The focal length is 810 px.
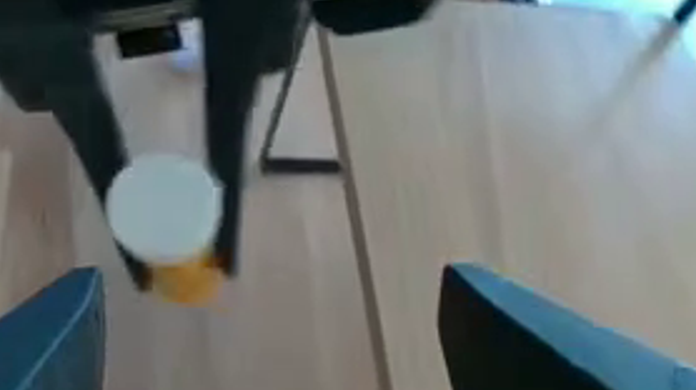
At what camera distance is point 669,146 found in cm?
40.1

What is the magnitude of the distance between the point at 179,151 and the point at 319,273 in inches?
4.59

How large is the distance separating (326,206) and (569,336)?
0.422 metres

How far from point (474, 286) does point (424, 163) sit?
0.255m

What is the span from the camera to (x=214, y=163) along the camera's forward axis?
24.1 cm

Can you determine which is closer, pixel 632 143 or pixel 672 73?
pixel 632 143

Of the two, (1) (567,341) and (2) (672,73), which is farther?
(2) (672,73)

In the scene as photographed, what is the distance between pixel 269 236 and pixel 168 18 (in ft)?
0.822

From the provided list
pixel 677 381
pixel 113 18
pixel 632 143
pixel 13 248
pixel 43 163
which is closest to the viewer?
pixel 677 381

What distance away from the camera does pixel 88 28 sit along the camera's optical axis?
0.744 ft

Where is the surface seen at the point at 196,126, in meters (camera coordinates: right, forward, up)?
(-0.099, 0.516, 0.045)

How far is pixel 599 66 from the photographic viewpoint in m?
0.421

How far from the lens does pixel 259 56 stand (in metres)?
0.236

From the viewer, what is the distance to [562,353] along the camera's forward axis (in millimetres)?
83

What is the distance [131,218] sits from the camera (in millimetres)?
192

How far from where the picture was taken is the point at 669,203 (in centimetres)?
38.0

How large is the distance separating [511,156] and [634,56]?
108mm

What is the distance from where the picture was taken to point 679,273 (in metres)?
0.359

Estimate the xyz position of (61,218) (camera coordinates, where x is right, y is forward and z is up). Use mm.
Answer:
(-165, 449, -14)

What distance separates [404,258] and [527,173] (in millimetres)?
76

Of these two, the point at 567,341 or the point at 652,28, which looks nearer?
the point at 567,341

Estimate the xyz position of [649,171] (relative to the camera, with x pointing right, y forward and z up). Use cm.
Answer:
(13.1, 38.8, 1.1)

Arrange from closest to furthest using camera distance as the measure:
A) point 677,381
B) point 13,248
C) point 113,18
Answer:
point 677,381 < point 113,18 < point 13,248
